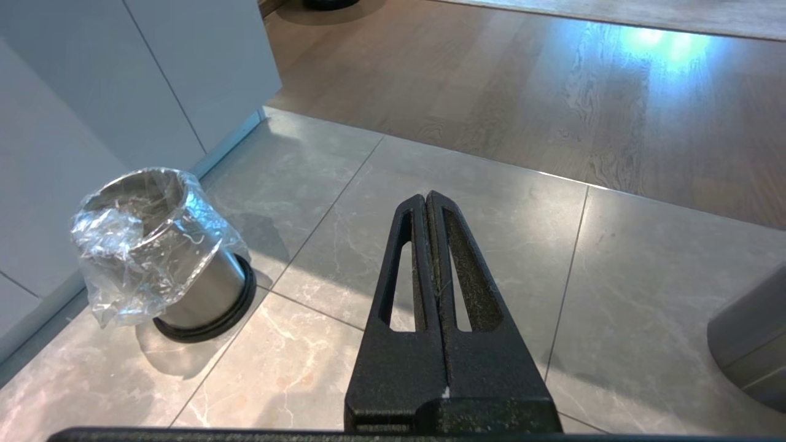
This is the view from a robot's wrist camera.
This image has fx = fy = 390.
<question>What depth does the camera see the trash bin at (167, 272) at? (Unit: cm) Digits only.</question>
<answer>64.0</answer>
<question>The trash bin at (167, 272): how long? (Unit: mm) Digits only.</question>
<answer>350</answer>
